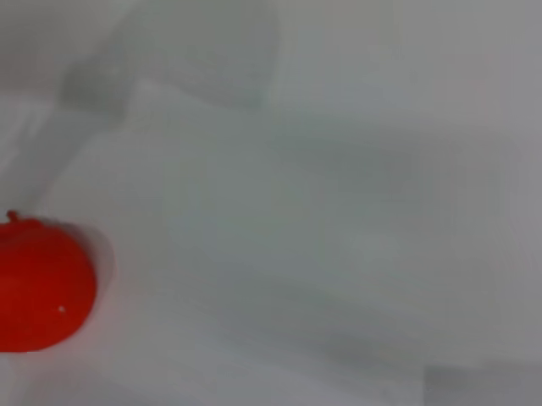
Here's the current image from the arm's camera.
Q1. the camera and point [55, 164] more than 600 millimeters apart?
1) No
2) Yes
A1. 1

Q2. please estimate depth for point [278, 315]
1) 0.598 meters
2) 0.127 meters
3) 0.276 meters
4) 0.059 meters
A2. 3

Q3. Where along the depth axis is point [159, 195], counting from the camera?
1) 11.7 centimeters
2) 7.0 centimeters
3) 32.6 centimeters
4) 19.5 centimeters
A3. 3

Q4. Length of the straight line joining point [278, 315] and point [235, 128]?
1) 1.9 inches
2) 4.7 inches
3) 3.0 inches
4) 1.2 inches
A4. 2

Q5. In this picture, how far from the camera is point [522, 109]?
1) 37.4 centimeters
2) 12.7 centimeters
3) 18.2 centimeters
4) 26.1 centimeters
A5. 4

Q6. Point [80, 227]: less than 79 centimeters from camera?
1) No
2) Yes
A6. 2

